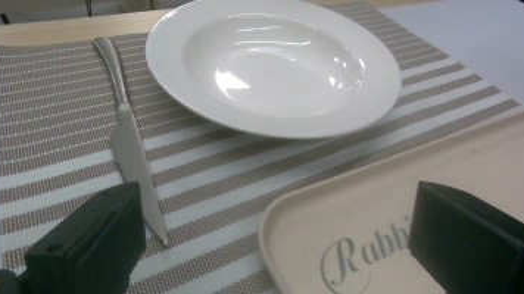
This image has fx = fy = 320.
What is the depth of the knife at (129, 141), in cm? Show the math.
Actual span ≈ 2.1 cm
Edges: (111, 147), (141, 139)
Span in the image = √((141 − 111)² + (147 − 139)²) = 31 px
Distance from the camera = focal length × actual span / span in the image = 320 × 2.1 / 31 = 21.7 cm
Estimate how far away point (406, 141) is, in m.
0.263
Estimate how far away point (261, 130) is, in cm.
20.4
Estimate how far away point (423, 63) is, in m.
0.346
